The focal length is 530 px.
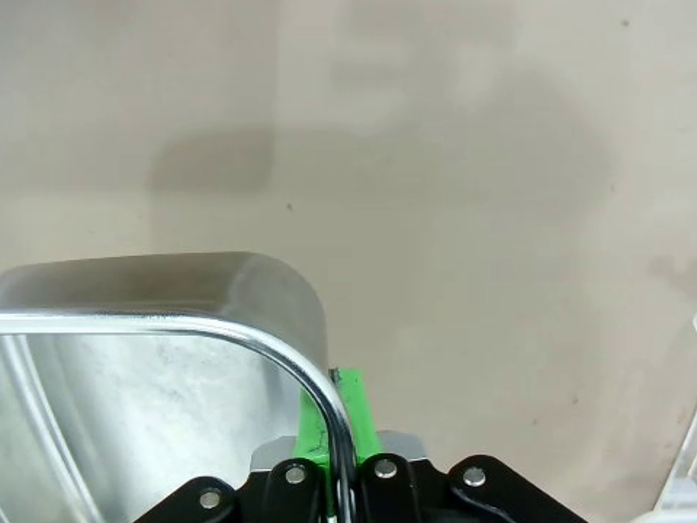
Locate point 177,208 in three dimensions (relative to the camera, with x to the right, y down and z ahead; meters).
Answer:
(-0.094, -0.030, 0.283)

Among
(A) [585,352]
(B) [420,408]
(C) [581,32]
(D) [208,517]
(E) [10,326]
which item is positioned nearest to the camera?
(D) [208,517]

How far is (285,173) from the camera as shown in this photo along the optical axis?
0.269 meters

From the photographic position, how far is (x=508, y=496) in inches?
3.66

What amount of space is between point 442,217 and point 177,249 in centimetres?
14.7

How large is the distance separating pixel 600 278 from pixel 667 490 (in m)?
0.162

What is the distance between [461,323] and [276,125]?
142mm

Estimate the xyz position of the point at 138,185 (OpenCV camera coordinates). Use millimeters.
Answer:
(-118, -44, 282)

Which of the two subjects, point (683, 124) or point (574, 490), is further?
point (574, 490)

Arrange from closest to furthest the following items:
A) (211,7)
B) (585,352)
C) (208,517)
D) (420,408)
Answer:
1. (208,517)
2. (211,7)
3. (585,352)
4. (420,408)

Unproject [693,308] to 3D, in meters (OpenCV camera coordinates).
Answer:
(0.197, 0.024, 0.258)

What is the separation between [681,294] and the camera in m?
0.257

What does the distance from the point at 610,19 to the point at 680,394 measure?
8.68 inches

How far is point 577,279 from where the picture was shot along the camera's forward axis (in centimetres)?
26.4

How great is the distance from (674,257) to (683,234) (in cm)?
1.4

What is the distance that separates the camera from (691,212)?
24.3 cm

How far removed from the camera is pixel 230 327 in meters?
0.112

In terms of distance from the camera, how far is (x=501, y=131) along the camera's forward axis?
248 mm

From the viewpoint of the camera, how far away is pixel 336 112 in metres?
0.257

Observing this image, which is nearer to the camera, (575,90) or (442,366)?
(575,90)

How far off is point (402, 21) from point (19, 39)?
233mm

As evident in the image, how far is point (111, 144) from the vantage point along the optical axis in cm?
27.7
